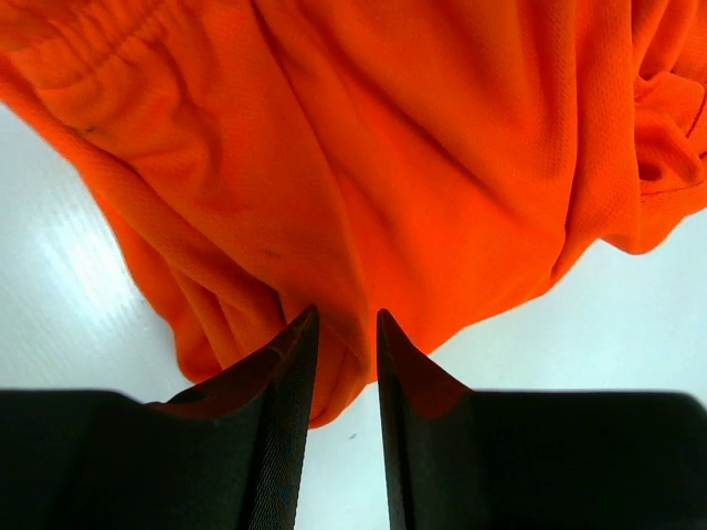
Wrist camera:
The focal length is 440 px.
From this vantage point, how far off is the point at [517, 21] (metres)? -> About 0.141 m
checking depth order, the point at [557, 203] or the point at [343, 110] nearer the camera? -> The point at [343, 110]
Guess how far the point at [527, 154] is from the lens. Answer in metres. -> About 0.163 m
Determine whether the point at [520, 46] or the point at [460, 301] is closer to the camera. -> The point at [520, 46]
How far apart are the point at [520, 46] and the point at [343, 110] in real space, point to point (metres)? -> About 0.066 m
Camera-to-point at [537, 139] range (metres)? -> About 0.161 m
Work out how far the point at [537, 139] is from the point at [557, 203]. Answer in metres. -> About 0.028 m
